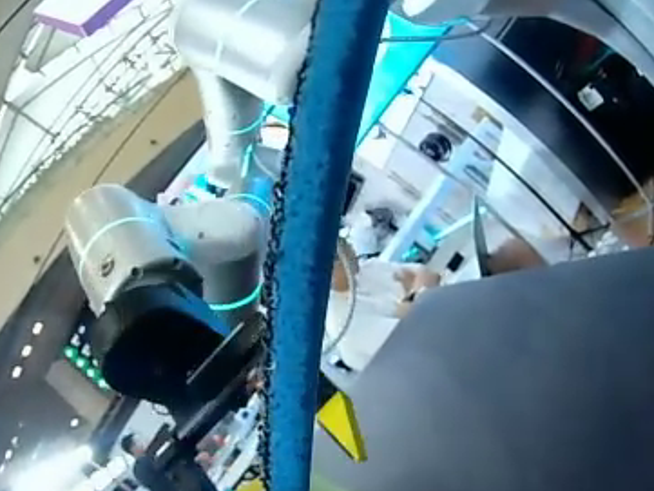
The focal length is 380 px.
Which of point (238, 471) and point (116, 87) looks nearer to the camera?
point (238, 471)

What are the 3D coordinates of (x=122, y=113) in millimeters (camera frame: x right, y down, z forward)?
(-3258, -2369, 5476)

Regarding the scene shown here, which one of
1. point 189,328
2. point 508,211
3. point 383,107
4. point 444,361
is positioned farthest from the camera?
point 508,211

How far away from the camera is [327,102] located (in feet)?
0.157

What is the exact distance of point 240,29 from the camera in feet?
1.142

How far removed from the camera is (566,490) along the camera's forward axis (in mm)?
195

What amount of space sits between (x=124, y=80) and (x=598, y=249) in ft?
21.526

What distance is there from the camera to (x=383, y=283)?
1.560 m

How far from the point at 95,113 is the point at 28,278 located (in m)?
2.881

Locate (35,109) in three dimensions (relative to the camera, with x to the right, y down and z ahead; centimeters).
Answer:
(-444.7, -248.6, 455.1)

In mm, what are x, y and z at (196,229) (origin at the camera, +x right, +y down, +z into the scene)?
(-130, -20, 372)

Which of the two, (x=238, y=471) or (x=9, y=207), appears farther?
(x=9, y=207)

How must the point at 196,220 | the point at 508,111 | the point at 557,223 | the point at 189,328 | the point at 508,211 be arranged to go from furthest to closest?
1. the point at 508,211
2. the point at 557,223
3. the point at 508,111
4. the point at 196,220
5. the point at 189,328

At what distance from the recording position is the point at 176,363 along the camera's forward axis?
216mm

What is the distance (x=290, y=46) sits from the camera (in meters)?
0.345

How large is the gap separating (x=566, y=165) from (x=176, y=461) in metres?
1.987

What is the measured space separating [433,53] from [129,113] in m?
5.539

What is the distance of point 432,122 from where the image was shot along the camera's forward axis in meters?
3.632

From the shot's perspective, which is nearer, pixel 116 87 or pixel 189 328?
pixel 189 328

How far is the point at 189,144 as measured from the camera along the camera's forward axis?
638.9 cm

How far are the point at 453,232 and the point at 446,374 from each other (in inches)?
164.94

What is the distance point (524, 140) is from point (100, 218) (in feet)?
6.251

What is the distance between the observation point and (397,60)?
1.358 m
